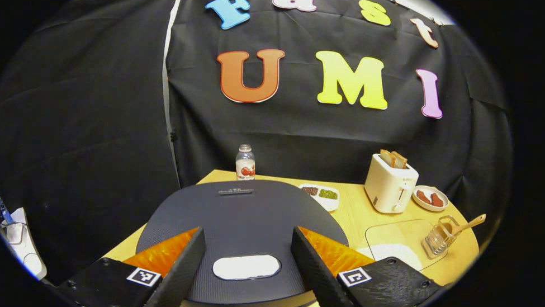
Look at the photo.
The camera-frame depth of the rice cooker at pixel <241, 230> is 16.7 centimetres.
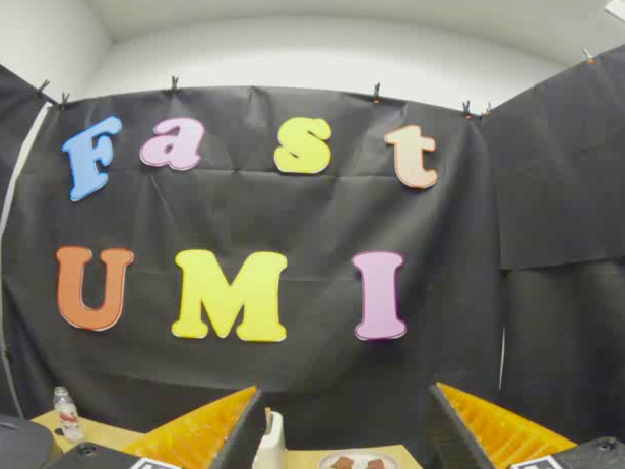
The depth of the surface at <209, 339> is 92.8 centimetres.
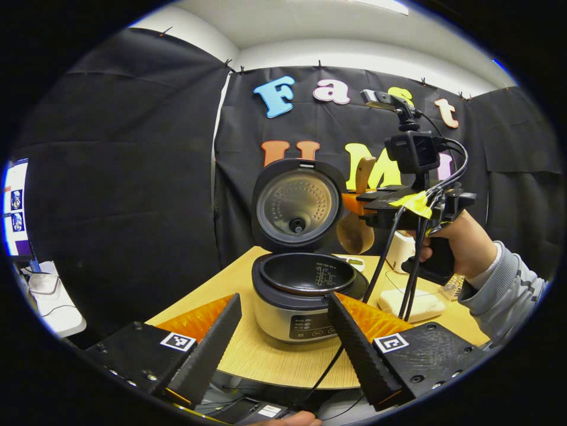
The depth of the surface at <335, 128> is 95.3 centimetres.
